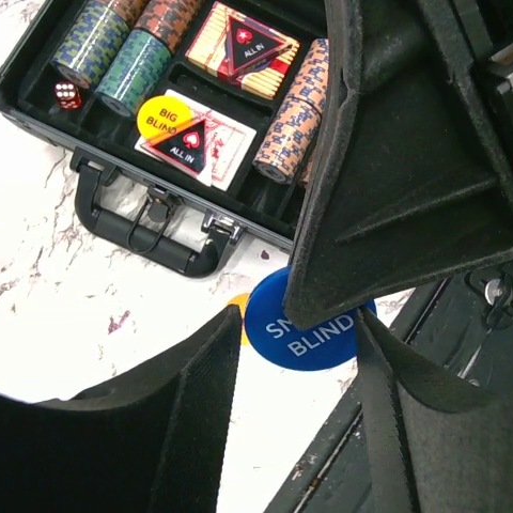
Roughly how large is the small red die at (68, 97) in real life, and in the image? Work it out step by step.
Actual size: about 2.5 cm
Opposite edges: (68, 80), (68, 109)
Size in pixels = 109 - 80 = 29 px
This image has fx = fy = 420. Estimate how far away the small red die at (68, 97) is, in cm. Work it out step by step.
Distance = focal length * actual size / size in pixels = 420 * 2.5 / 29 = 36.2 cm
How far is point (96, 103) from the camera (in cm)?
37.3
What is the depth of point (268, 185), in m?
0.40
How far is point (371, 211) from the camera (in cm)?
12.1
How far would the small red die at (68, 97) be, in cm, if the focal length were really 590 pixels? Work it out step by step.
Distance = focal length * actual size / size in pixels = 590 * 2.5 / 29 = 50.9 cm
